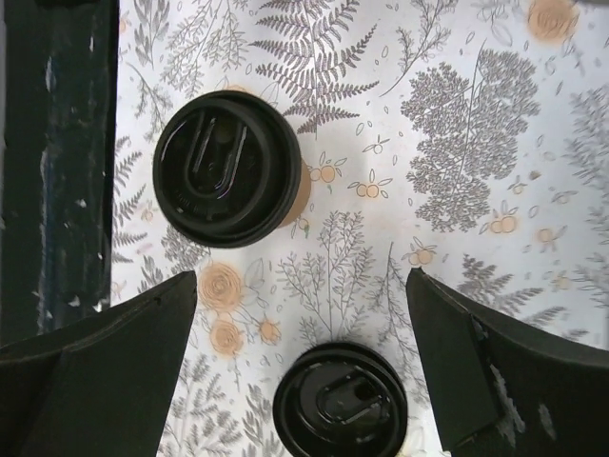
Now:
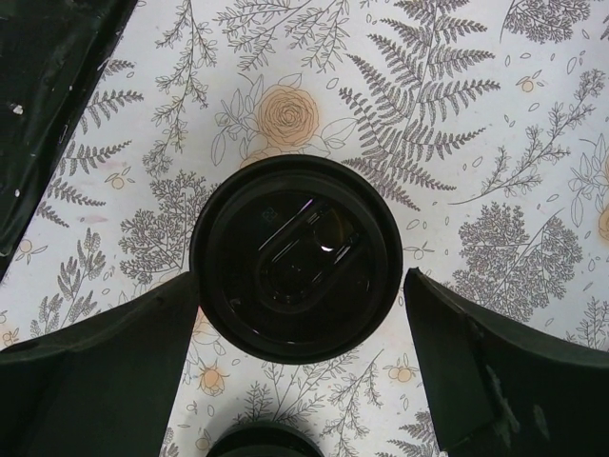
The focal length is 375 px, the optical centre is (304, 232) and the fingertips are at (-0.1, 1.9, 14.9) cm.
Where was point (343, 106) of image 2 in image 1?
[263, 78]
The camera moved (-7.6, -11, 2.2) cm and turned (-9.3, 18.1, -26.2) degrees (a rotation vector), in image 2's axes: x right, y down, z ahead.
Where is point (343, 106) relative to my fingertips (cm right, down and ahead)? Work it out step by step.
In image 1: (263, 78)
Lens distortion: small
Corrected for the turn = (263, 78) rotated by (9.3, -18.1, 26.2) degrees = (232, -41)
Disparity in y = -41 - 106 = -147 px
Pixels from centre = -41 - 232 = -273 px
Depth = (focal length · move down - pixels from centre · move ahead) / disparity = (375 · (-11) - (-273) · 2.2) / (-147) = (-4125 - (-600.6)) / (-147) = -3524.4 / (-147) = 24.0 cm
Right of the camera = (x - centre x) · depth / focal length = (343 - 304) · 24.0 / 375 = 2.5 cm
Down from the camera = (y - centre y) · depth / focal length = (106 - 232) · 24.0 / 375 = -8.1 cm
From the fingertips = (right, down, depth) - fingertips = (2.5, -8.1, 24.0) - (-0.1, 1.9, 14.9) = (2.6, -10.0, 9.1) cm
Between the fingers? no
